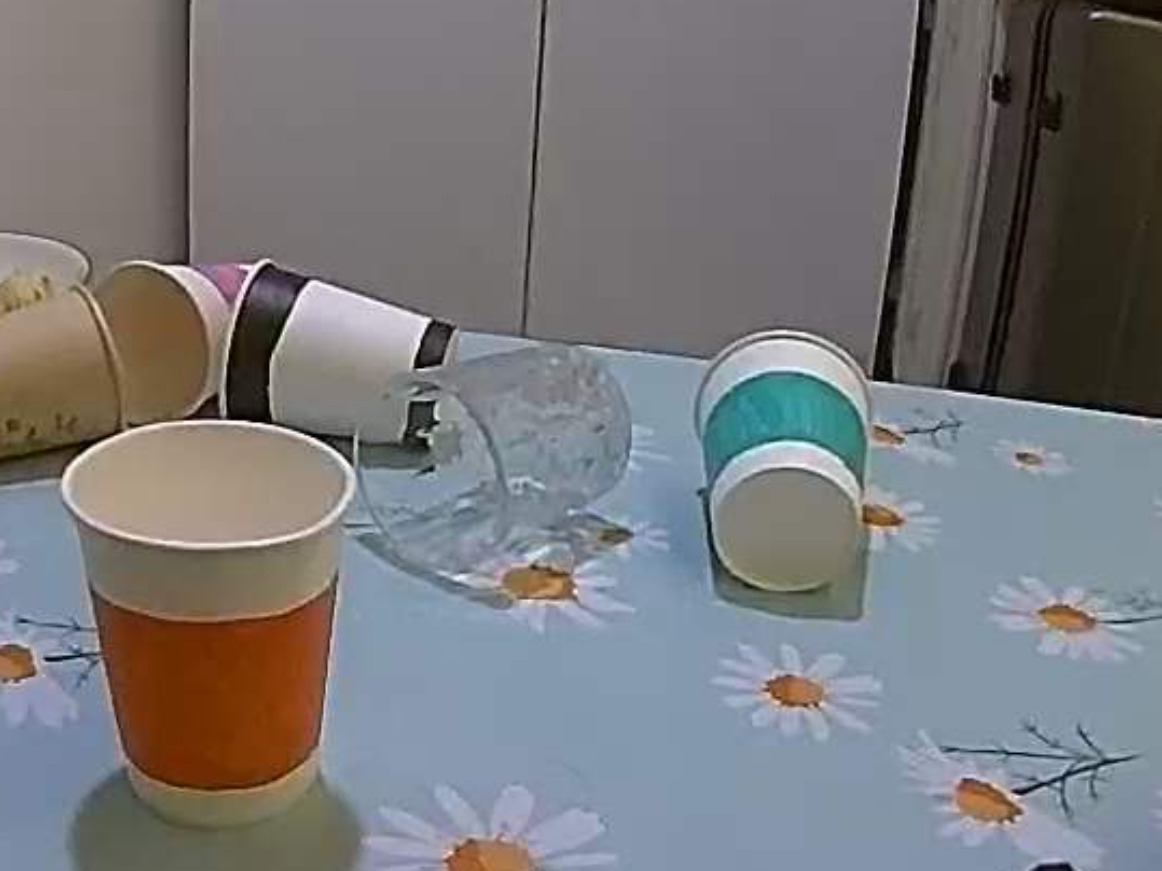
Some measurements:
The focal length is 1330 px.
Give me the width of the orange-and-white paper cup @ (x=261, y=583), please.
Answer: About 5.8 centimeters
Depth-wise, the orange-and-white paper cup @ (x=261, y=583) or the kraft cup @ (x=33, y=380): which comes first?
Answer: The orange-and-white paper cup
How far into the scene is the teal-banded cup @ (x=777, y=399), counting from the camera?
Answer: About 49.0 centimeters
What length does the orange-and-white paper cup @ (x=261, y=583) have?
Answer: About 10.9 centimeters
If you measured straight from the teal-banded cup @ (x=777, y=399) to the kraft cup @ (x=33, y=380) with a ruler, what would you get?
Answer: About 30.0 centimeters
